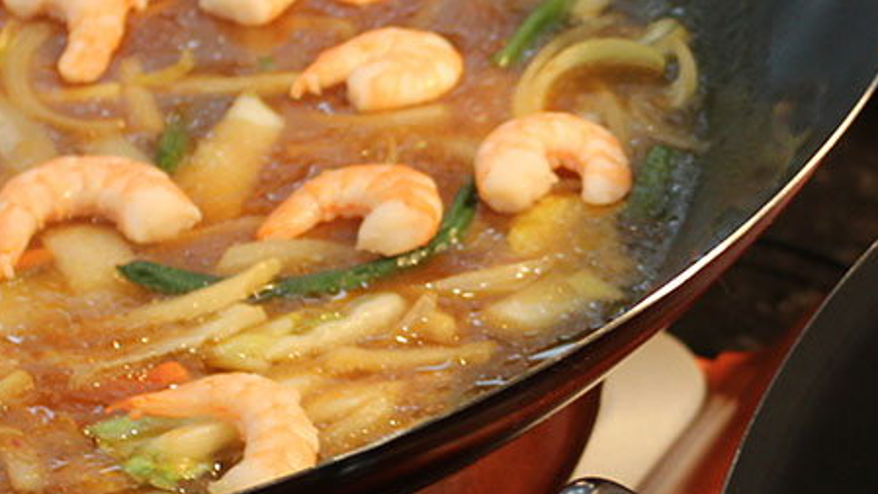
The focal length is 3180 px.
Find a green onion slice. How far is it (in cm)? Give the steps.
Position in the image: (323, 278)
Endpoints: (130, 282), (464, 235)
Size in pixels = √((464 - 130)² + (282 - 235)²) = 337 px
Real size ≈ 7.0 cm
Distance from the camera = focal length · real size / size in pixels = 3180 · 7.0 / 337 = 66.1 cm
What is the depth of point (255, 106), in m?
0.705
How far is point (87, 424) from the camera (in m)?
0.630
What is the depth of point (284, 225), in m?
0.672
